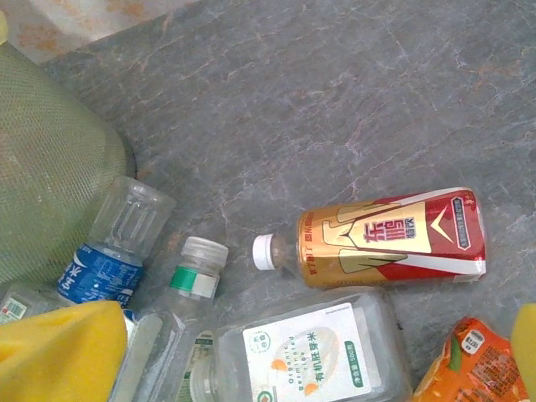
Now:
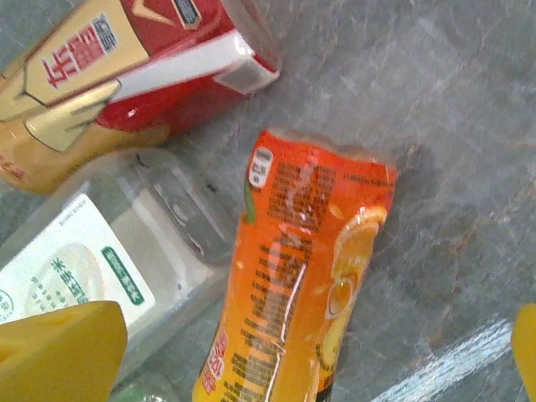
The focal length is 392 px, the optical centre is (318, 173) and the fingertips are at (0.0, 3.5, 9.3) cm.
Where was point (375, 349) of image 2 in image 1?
out of view
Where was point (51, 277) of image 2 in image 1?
[302, 341]
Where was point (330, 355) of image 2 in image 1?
out of view
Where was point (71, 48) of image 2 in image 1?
[386, 226]
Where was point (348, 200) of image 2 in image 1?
[523, 388]
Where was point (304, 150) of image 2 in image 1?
[506, 345]
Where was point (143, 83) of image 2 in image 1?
[419, 262]
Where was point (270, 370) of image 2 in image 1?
out of view
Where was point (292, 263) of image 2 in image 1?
out of view
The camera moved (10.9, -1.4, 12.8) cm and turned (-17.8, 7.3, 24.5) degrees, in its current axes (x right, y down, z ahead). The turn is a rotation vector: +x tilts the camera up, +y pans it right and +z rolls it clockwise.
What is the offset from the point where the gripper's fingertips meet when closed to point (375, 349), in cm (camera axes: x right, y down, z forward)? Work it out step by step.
In image 1: out of view, so can't triangulate
Estimated depth ≈ 19.9 cm
Right of the camera = (x - centre x) · depth / focal length = (375 - 318) · 19.9 / 392 = 2.9 cm
Down from the camera = (y - centre y) · depth / focal length = (349 - 173) · 19.9 / 392 = 8.9 cm
Offset = (right, down, depth) - fingertips = (2.9, 8.9, 19.9) - (0.0, 3.5, 9.3) = (2.9, 5.4, 10.6) cm
Between the fingers? no
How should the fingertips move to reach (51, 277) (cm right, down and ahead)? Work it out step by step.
In image 1: (302, 341)
Lens distortion: small
Corrected for the turn = (302, 341) rotated by (17.8, -7.3, -24.5) degrees = (297, 216)
Shift in x = 297 - 51 = 246 px
Pixels from centre = 297 - 318 = -21 px
Depth = (focal length · move right - pixels from centre · move ahead) / shift = (392 · 10.9 - (-21) · 12.8) / 246 = (4272.8 - (-268.8)) / 246 = 4541.6 / 246 = 18.5 cm
Right of the camera = (x - centre x) · depth / focal length = (51 - 318) · 18.5 / 392 = -12.6 cm
Down from the camera = (y - centre y) · depth / focal length = (277 - 173) · 18.5 / 392 = 4.9 cm
Offset = (right, down, depth) - fingertips = (-12.6, 4.9, 18.5) - (0.0, 3.5, 9.3) = (-12.6, 1.4, 9.2) cm
Between the fingers? no
